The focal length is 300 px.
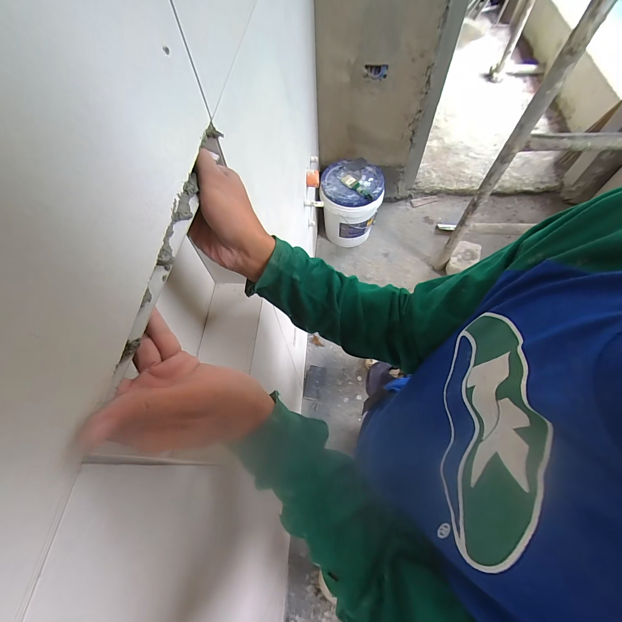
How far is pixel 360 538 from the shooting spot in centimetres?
25.2

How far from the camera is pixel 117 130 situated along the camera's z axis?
323 mm

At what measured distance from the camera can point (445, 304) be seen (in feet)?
1.053

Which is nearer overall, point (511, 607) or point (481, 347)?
point (511, 607)

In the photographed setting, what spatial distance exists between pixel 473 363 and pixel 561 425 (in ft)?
0.324

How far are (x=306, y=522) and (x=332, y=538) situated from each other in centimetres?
2.6

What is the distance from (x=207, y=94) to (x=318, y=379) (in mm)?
1260

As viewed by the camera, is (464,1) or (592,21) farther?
(464,1)

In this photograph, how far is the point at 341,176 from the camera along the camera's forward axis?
59.98 inches

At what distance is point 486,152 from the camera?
2.111m

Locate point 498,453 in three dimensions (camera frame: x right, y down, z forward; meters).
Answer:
(0.124, 0.094, 0.202)

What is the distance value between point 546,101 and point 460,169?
123.5cm

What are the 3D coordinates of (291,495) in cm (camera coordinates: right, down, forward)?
(-1.6, 14.6, 24.1)

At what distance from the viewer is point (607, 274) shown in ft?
0.648

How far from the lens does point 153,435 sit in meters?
0.179

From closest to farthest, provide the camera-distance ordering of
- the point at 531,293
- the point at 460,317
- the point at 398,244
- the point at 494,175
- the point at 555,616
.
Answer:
the point at 555,616, the point at 531,293, the point at 460,317, the point at 494,175, the point at 398,244

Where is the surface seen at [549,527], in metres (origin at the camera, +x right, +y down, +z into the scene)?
(0.120, 0.109, 0.153)

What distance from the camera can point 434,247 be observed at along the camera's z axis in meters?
1.726

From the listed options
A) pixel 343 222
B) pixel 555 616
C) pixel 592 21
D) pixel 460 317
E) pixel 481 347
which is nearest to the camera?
pixel 555 616

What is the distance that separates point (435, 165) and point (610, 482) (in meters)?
2.253

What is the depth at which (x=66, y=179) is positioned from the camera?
1.141ft

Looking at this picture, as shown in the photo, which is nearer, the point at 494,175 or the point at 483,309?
the point at 483,309

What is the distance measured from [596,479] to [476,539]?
0.082 m
